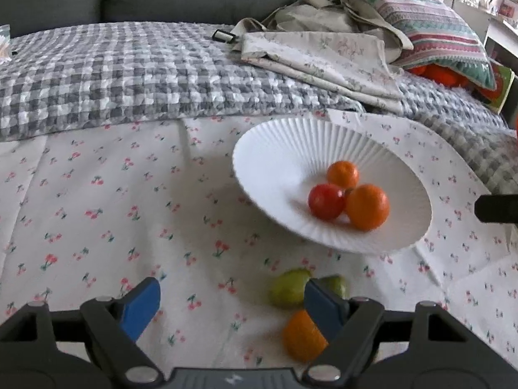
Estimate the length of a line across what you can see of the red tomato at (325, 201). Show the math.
Actual size ~ 3.6 cm
Edges: (309, 193), (343, 210)
Size in the image = sqrt((343 - 309)**2 + (210 - 193)**2) = 38 px
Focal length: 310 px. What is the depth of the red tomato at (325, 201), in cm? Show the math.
Distance = focal length * actual size / size in the image = 310 * 3.6 / 38 = 29.4 cm
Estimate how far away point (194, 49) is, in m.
0.492
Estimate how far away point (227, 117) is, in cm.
41.9
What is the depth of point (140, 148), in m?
0.355
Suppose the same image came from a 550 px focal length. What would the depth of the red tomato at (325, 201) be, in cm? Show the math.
Distance = focal length * actual size / size in the image = 550 * 3.6 / 38 = 52.1 cm
